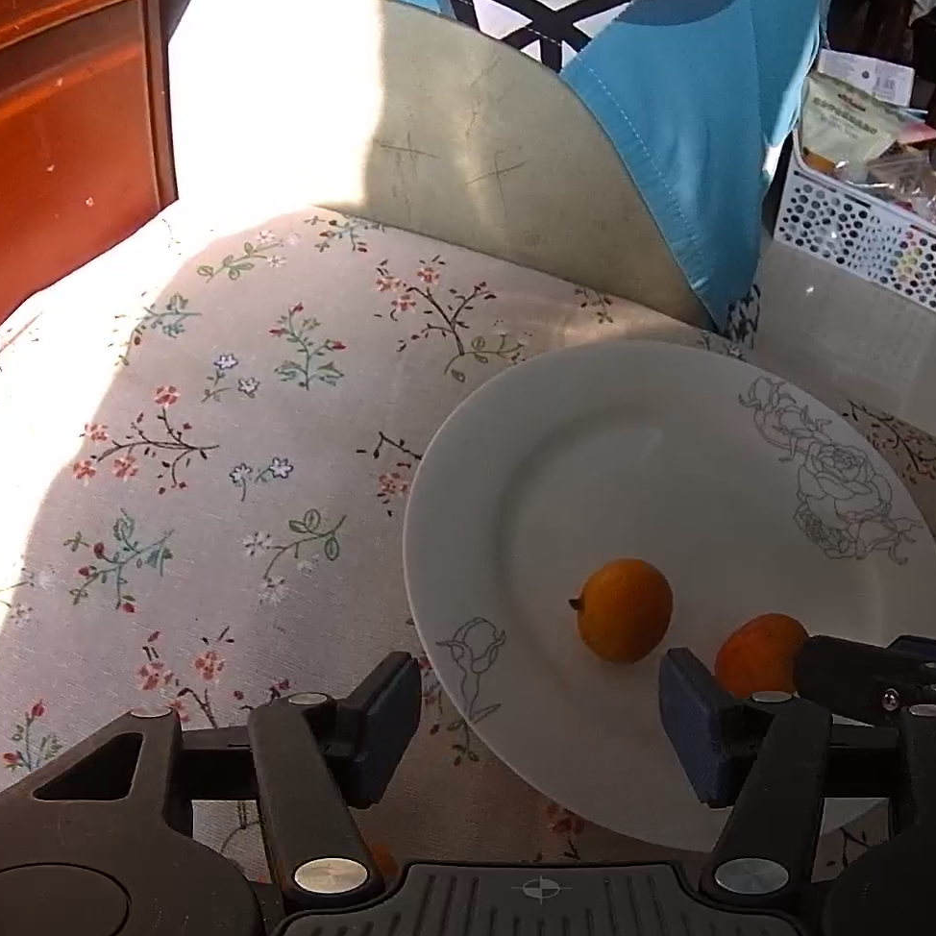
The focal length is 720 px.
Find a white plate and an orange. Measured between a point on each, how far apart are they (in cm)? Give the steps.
White plate: pixel (688, 460), depth ≈ 27.9 cm
Orange: pixel (625, 603), depth ≈ 21.3 cm
Offset in the image plane ≈ 5.6 cm
Depth offset = 27.9 - 21.3 = 6.6 cm
Total distance = sqrt(offset in the image plane^2 + depth offset^2) = sqrt(5.6^2 + 6.6^2) = 8.7 cm
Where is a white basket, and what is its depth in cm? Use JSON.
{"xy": [827, 217], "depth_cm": 106.5}
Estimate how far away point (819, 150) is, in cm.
98.5
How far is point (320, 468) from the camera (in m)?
0.253
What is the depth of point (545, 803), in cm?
19.5
